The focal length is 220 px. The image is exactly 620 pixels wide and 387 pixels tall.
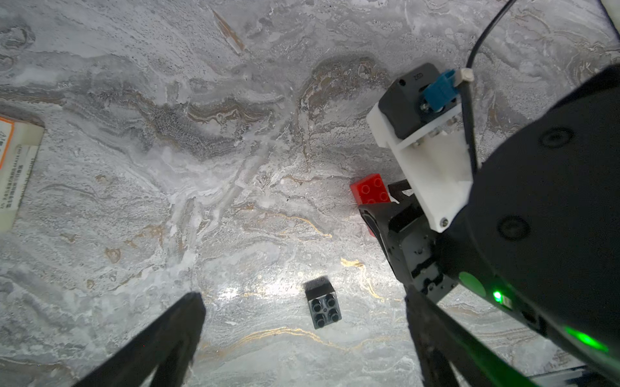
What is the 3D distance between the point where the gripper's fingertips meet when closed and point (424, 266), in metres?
0.109

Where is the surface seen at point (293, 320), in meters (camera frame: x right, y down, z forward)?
(-0.014, 0.147, 0.248)

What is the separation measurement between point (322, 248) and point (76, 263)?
9.82 inches

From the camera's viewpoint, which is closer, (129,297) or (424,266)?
(424,266)

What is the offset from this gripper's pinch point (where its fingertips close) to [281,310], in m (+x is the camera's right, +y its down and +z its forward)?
(-0.028, 0.084, 0.150)

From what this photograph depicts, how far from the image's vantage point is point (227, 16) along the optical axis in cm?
23.5

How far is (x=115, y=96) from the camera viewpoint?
0.219m

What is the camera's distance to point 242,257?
0.238 meters

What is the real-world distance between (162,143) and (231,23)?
0.468 ft

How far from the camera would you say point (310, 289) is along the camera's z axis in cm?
25.0

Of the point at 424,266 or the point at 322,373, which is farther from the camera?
the point at 322,373

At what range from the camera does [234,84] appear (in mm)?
237

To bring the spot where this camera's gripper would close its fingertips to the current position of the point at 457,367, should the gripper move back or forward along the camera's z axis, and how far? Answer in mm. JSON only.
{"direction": "back", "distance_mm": 26}

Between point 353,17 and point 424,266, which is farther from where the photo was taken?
point 353,17

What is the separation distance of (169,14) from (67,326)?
312mm

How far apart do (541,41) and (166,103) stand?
19.15 inches

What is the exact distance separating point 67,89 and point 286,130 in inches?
8.58

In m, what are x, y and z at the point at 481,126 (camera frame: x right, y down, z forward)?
(0.231, -0.070, 0.284)

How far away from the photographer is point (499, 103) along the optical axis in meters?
0.288

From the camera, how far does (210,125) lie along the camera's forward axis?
23.3 centimetres

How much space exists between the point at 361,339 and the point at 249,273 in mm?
155

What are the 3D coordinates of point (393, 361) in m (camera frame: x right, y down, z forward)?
(0.109, 0.206, 0.267)

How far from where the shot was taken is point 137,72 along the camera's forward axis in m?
0.222

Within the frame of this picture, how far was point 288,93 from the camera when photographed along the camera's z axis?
0.246 meters

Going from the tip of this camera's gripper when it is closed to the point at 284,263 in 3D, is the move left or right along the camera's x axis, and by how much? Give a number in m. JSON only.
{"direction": "left", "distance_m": 0.024}
